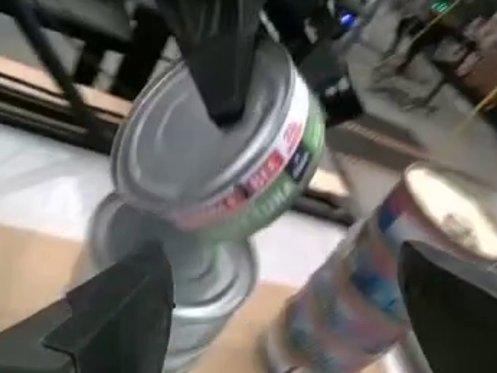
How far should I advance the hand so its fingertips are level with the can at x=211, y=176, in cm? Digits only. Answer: 5.6
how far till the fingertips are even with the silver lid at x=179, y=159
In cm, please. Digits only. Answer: 7.3
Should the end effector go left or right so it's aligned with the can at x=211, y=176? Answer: left
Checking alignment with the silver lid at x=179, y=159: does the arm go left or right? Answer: left
